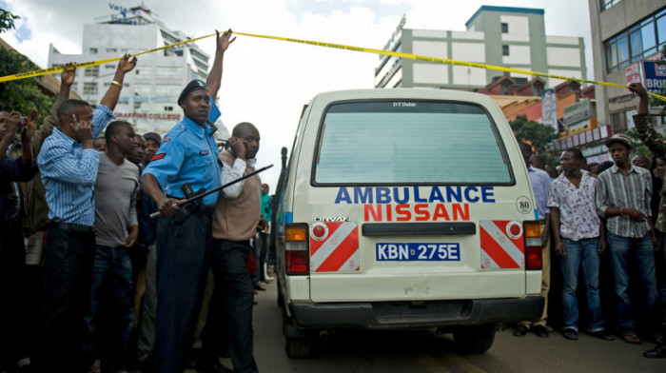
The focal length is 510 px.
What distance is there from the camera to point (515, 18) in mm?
74125

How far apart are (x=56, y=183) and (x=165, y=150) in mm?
747

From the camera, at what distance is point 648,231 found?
4.76m

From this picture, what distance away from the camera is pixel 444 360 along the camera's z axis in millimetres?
3896

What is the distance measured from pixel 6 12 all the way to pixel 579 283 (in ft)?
38.8

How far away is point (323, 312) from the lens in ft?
10.0

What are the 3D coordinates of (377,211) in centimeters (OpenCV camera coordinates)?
(28, 16, 316)

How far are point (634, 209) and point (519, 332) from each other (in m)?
1.58

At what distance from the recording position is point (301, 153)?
330 cm

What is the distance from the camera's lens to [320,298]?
3086 millimetres

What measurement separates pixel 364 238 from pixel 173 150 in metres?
1.27

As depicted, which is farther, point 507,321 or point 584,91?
point 584,91

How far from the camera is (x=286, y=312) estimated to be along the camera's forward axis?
3510 mm

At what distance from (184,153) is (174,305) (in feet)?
2.95

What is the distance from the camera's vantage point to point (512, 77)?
57719 millimetres

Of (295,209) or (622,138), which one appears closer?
(295,209)

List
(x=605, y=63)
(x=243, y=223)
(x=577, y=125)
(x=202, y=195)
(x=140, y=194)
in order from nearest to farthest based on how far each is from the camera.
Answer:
1. (x=202, y=195)
2. (x=243, y=223)
3. (x=140, y=194)
4. (x=605, y=63)
5. (x=577, y=125)

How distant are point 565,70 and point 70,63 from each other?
83.4 m

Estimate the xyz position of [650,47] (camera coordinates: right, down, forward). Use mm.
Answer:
(14097, -6193, 22516)

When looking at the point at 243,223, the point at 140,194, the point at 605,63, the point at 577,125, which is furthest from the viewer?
the point at 577,125

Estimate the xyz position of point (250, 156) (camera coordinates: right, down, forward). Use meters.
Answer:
(-0.68, -0.25, 4.19)

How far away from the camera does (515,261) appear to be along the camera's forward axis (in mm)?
3205
